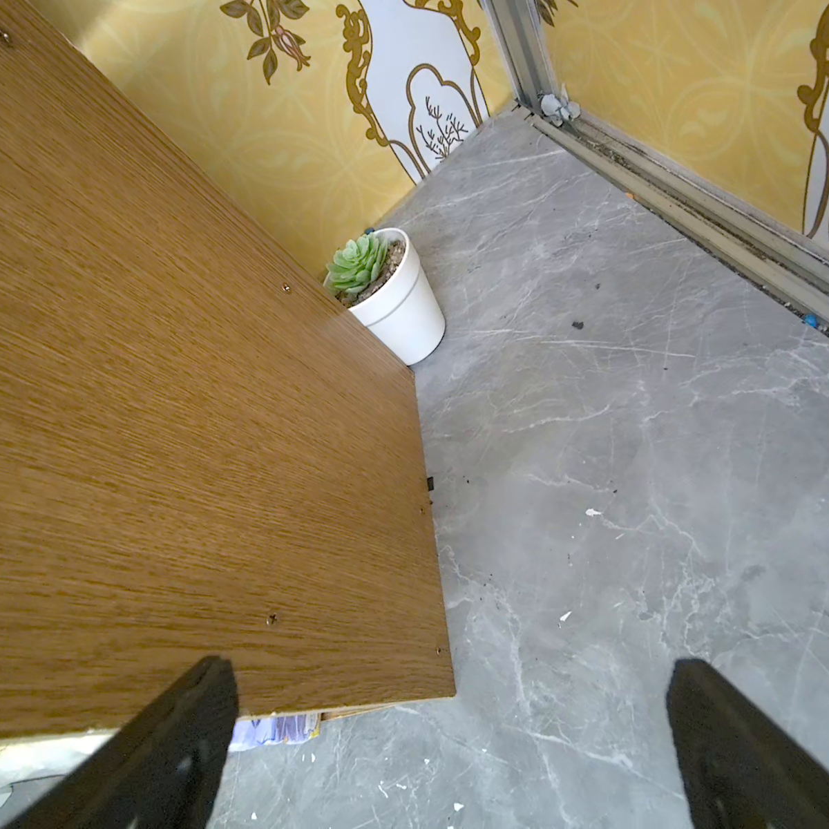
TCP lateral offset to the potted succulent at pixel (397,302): 0.042m to the left
